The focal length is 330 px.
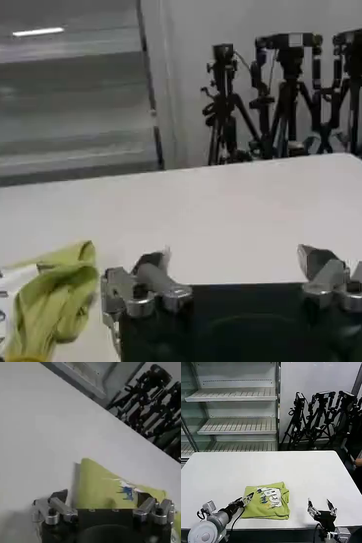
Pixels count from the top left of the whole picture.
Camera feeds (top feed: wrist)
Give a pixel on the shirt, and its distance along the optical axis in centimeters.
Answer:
(58, 289), 35.4 centimeters

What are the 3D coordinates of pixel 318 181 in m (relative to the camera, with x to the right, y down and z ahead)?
(0.245, 0.001, 0.554)

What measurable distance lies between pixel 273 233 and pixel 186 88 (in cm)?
131.6

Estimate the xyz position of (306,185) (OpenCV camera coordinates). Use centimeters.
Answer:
(21.8, 0.8, 54.1)

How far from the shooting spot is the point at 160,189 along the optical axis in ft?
2.029

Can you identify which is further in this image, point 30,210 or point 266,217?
point 30,210

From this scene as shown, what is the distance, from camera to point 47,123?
5.050 ft

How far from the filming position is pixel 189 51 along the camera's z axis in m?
1.581

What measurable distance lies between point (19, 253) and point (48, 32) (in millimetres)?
1270

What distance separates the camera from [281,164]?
2.161ft

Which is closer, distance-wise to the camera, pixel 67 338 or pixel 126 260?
pixel 67 338

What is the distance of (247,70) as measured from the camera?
1586 millimetres

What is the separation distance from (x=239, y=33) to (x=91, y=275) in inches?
58.64

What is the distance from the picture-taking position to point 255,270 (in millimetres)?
345

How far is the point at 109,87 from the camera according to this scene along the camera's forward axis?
58.06 inches

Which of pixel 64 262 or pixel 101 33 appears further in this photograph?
pixel 101 33

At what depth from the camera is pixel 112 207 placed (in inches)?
22.29

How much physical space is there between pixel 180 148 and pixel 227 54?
2.228 feet
